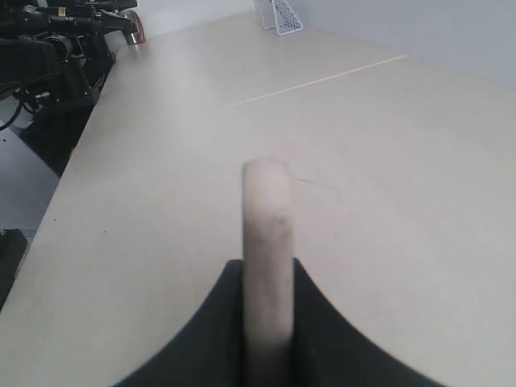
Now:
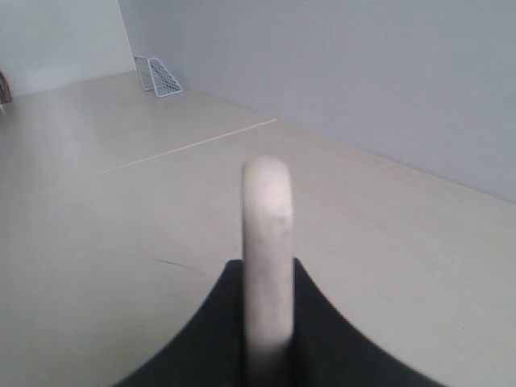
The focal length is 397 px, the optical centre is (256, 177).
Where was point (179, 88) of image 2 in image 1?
[300, 25]
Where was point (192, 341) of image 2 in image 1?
on the gripper
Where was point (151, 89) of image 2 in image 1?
[272, 28]
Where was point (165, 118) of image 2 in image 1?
[288, 55]
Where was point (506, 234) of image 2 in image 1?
out of view
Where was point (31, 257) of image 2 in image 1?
[187, 169]
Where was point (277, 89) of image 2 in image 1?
[411, 22]
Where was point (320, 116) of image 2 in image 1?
[460, 50]
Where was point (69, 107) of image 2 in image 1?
[198, 47]
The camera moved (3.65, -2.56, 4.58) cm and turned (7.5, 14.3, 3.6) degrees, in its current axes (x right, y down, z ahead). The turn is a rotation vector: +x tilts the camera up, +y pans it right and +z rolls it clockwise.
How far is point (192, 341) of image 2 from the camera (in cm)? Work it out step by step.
Same point in image 1: it moves with the camera, so can't triangulate
Depth ~ 7.7 cm
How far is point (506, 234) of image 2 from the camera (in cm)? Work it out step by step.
Same point in image 1: out of view, so can't triangulate
Depth ~ 40.1 cm
